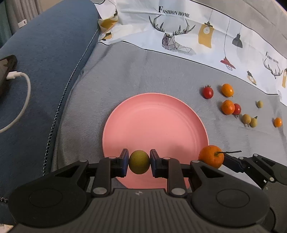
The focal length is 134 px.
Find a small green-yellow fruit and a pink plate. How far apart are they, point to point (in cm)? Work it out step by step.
Small green-yellow fruit: at (139, 161), depth ≈ 12.5 cm
Pink plate: at (154, 124), depth ≈ 26.1 cm
Gap in the image plane ≈ 4.4 cm
Depth gap = 26.1 - 12.5 = 13.6 cm
Distance = √(gap in the image plane² + depth gap²) = √(4.4² + 13.6²) = 14.3 cm
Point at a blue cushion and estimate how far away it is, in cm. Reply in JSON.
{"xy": [44, 62], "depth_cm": 16.4}
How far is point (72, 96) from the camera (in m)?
0.25
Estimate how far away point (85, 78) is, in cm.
27.6
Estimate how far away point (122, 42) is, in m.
0.37
